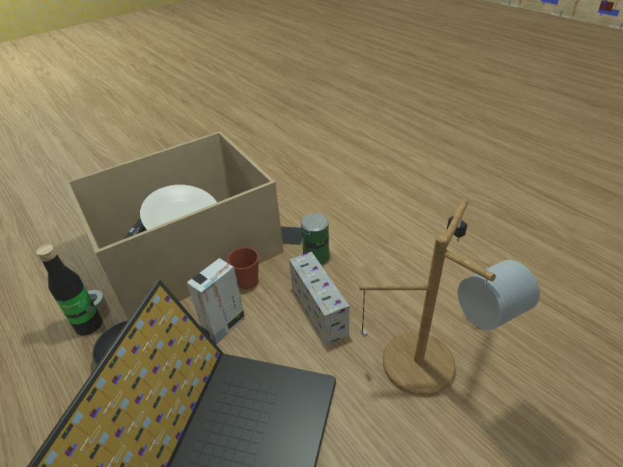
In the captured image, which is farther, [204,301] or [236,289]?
[236,289]

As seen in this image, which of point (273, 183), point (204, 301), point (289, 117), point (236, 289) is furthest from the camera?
point (289, 117)

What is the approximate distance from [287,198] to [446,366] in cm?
67.6

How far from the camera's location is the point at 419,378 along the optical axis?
87.3 cm

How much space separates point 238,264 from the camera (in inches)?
43.04

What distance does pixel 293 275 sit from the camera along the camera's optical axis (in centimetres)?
102.2

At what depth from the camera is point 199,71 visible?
214.3 centimetres

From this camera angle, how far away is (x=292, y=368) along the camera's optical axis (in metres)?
0.904

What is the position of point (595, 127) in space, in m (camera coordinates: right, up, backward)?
(0.990, 0.371, -1.588)

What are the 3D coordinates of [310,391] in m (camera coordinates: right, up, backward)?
(-0.002, -0.300, -0.865)

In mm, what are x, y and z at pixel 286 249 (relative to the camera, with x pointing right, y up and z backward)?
(-66, -42, -1185)

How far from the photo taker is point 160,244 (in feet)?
3.120

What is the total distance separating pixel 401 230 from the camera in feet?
4.005

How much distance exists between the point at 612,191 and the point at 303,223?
3.027ft

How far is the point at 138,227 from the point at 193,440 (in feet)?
1.766

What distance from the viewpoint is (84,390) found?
0.664m

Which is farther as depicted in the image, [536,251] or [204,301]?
[536,251]

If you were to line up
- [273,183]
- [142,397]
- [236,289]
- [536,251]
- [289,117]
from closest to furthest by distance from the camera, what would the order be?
[142,397]
[236,289]
[273,183]
[536,251]
[289,117]

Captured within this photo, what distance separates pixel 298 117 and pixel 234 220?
834 millimetres

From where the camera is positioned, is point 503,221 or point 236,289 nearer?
point 236,289

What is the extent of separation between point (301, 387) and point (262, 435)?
11.4 centimetres

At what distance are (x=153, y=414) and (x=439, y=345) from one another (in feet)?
1.821

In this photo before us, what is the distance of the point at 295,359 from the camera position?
0.932 meters
